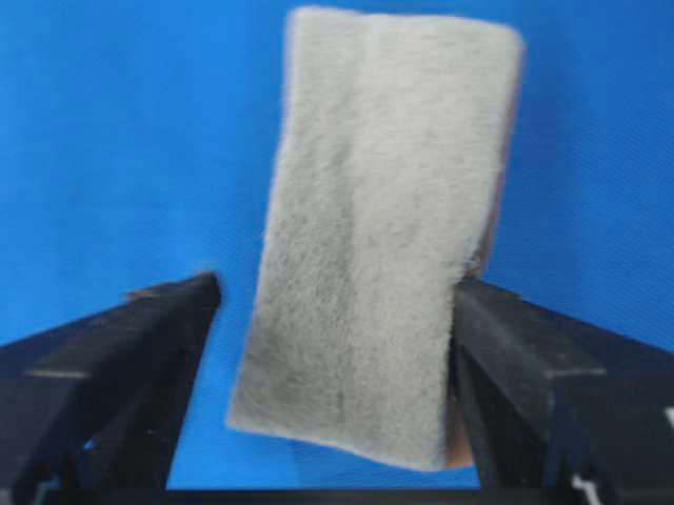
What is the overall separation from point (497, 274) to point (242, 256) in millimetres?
70

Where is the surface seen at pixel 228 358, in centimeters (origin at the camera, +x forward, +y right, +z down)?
(18.7, -2.9, 2.6)

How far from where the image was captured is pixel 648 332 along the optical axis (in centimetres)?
18.4

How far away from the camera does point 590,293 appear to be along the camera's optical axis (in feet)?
0.61

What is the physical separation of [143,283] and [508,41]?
11.3cm

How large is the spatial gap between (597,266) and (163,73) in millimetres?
134

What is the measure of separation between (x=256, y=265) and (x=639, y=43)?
12.5 centimetres

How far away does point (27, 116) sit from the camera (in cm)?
19.7

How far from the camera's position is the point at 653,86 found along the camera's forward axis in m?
0.19

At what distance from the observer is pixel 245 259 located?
0.624 ft

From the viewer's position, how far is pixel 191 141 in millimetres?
194

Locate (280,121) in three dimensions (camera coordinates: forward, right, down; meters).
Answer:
(0.194, -0.015, -0.040)

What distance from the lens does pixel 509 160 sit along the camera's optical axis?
0.625 feet

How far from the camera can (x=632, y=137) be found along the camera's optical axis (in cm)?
19.1
